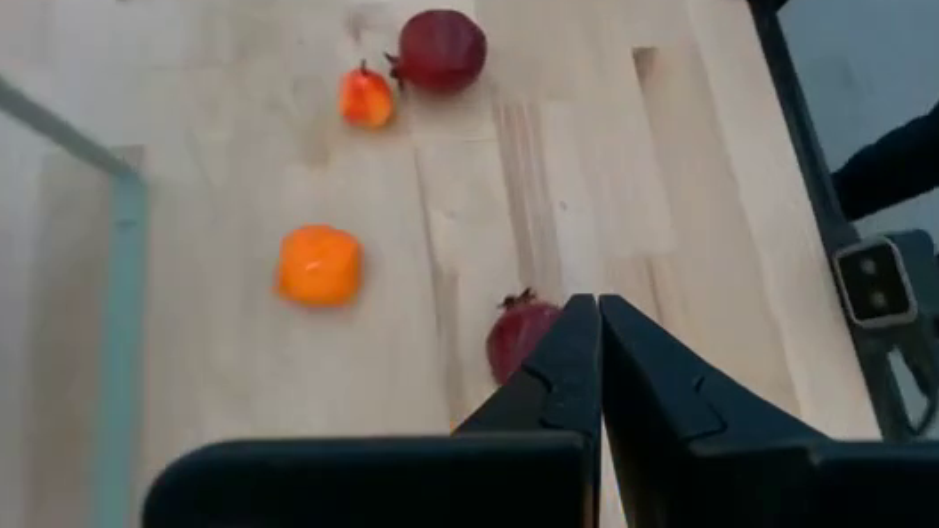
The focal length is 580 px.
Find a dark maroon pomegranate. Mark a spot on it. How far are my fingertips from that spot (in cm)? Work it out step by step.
Where the fingertips would meet: at (593, 314), depth ≈ 11.0 cm
Dark maroon pomegranate: at (438, 64), depth ≈ 30.3 cm
Ahead = object depth − fingertip depth = 30.3 − 11.0 = 19.3 cm
Right of the fingertips ≈ -6.4 cm
Down from the fingertips ≈ -9.8 cm
Straight-line distance = √(ahead² + right² + down²) = √(19.3² + (-6.4)² + (-9.8)²) = 22.6 cm
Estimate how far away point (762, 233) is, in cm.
34.1
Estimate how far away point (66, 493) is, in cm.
25.3
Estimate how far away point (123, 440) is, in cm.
26.2
